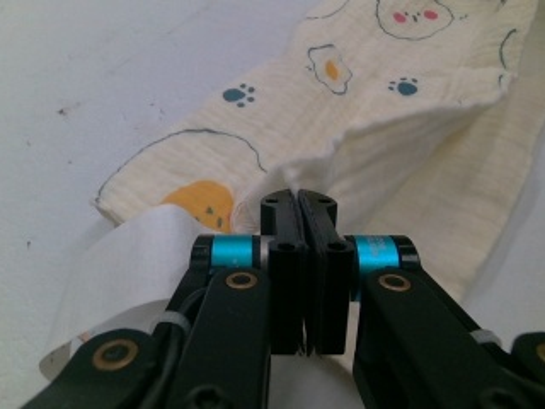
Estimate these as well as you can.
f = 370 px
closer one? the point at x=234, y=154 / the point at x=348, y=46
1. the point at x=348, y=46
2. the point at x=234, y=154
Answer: 2
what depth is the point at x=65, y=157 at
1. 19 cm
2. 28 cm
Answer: 1
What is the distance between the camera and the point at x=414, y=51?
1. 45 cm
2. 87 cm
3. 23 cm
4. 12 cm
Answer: 3
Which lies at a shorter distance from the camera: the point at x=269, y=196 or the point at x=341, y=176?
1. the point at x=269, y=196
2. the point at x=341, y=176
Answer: 1
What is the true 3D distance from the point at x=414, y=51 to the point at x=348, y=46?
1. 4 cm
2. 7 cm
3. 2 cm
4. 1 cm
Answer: 1
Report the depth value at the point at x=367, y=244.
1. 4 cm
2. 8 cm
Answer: 2
